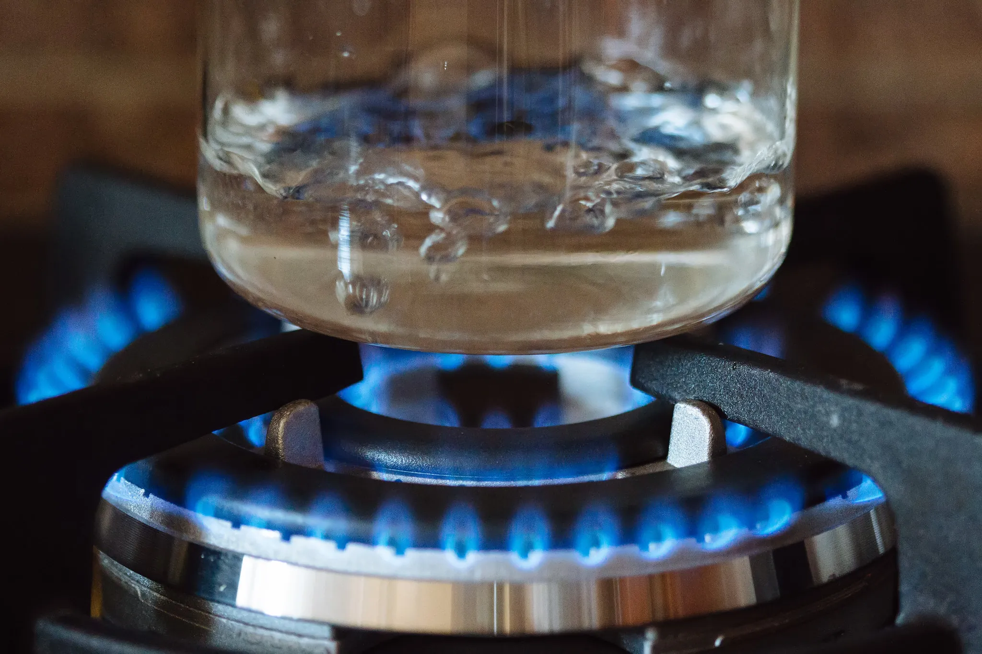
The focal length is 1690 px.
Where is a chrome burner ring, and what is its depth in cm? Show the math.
Location: (491, 568)
Opposite edges: (102, 551), (886, 551)
Size in the image = 886 - 102 = 784 px
Actual size ≈ 12.2 cm
Distance = focal length * actual size / size in the image = 1690 * 12.2 / 784 = 26.3 cm
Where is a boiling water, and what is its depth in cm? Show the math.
Location: (499, 209)
Opposite edges: (204, 214), (789, 204)
Size in the image = sqrt((789 - 204)^2 + (214 - 204)^2) = 585 px
Actual size ≈ 10.8 cm
Distance = focal length * actual size / size in the image = 1690 * 10.8 / 585 = 31.2 cm
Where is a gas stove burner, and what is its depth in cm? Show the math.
Location: (486, 512)
Opposite edges: (103, 518), (881, 500)
Size in the image = sqrt((881 - 103)^2 + (518 - 500)^2) = 778 px
Actual size ≈ 12.4 cm
Distance = focal length * actual size / size in the image = 1690 * 12.4 / 778 = 26.9 cm
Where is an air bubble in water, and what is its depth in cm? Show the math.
Location: (471, 215)
Opposite edges: (430, 212), (507, 218)
Size in the image = sqrt((507 - 430)^2 + (218 - 212)^2) = 77 px
Actual size ≈ 1.4 cm
Distance = focal length * actual size / size in the image = 1690 * 1.4 / 77 = 30.7 cm
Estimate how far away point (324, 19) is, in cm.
31.9
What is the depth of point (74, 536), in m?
0.268
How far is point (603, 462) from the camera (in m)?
0.290
